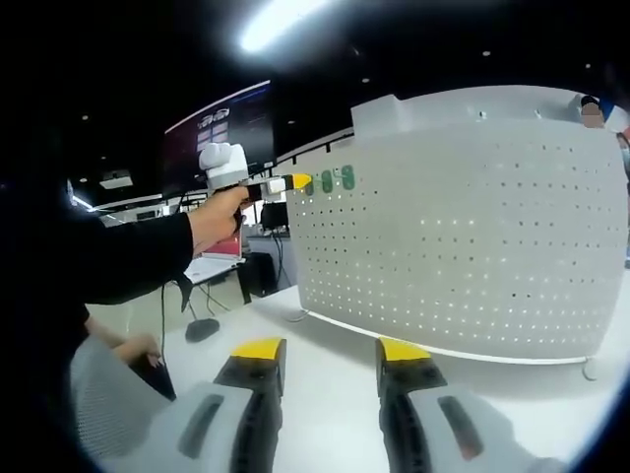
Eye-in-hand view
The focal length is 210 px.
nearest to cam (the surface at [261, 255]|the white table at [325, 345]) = The white table at [325, 345].
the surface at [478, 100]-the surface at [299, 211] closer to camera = The surface at [299, 211].
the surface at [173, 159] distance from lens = 0.67 metres.
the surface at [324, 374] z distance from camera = 0.30 metres.
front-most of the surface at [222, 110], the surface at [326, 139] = The surface at [222, 110].
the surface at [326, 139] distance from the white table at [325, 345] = 3.97 metres.
